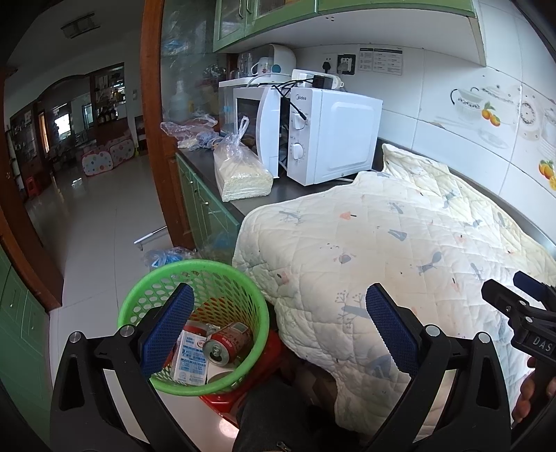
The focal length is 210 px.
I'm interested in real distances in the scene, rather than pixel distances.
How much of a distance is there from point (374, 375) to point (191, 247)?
1.382 meters

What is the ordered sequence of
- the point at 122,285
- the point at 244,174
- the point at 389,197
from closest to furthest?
the point at 244,174 → the point at 389,197 → the point at 122,285

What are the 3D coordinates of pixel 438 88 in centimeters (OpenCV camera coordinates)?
(47.0, -40.6, 40.5)

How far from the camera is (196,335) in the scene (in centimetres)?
35.6

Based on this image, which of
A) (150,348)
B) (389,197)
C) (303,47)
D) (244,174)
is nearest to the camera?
(150,348)

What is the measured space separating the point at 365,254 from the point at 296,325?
0.167 m

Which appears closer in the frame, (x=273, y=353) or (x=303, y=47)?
(x=273, y=353)

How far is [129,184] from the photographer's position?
231.5cm

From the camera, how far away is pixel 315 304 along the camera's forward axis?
294 millimetres

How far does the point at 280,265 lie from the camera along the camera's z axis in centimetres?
34.8

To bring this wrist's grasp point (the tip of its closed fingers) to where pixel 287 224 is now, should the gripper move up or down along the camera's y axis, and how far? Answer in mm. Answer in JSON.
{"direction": "up", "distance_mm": 36}

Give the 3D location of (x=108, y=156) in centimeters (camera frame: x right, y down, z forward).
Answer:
(-293.0, -115.9, 263.3)

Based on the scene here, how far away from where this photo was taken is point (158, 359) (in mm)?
65

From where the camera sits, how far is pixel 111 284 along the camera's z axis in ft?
3.519

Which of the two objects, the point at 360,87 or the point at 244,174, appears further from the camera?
the point at 360,87

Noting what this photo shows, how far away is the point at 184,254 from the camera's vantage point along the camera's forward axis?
126.0 cm

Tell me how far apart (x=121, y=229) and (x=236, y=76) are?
1.587m

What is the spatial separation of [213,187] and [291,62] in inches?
26.03

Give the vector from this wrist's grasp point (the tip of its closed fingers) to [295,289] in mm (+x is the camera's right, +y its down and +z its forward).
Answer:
(24, 66, 193)

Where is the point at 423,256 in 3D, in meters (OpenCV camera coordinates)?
(0.272, 0.060, 0.339)

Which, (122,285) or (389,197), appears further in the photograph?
(122,285)

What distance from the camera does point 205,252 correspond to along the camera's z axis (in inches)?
42.29

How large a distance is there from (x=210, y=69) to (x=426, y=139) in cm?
112.0

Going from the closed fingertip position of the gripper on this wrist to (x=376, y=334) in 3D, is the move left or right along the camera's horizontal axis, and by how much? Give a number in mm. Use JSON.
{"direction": "right", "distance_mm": 122}

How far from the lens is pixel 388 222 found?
0.426m

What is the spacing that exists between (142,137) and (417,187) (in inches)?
177.43

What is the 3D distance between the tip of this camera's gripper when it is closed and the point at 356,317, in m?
0.177
